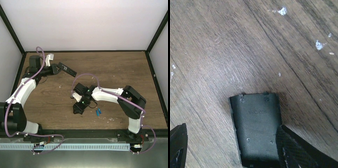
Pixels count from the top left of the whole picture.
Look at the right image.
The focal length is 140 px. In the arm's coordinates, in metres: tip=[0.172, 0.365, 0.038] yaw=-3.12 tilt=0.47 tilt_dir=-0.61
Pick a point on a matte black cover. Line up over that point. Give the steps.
Matte black cover: at (258, 129)
Spot straight below the gripper: (247, 120)
Offset right in the image ≈ 0.009 m
Offset up in the image ≈ -0.007 m
Image right, in the arm's axes = (cos(yaw), sin(yaw)) = (cos(-3.12), sin(-3.12)) = (-1.000, -0.022)
Image up, in the arm's axes = (-sin(yaw), cos(yaw)) = (0.022, -1.000)
Move = offset right * image right + offset up * image up = 0.009 * (-1.000, -0.022) + (-0.007) * (0.022, -1.000) = (-0.009, 0.007) m
Target = tip + move = (0.172, 0.365) + (-0.009, 0.007) = (0.163, 0.372) m
Length of the move = sqrt((-0.009)^2 + 0.007^2) = 0.011 m
Lined up already (within 0.02 m)? 0.011 < 0.02, so yes
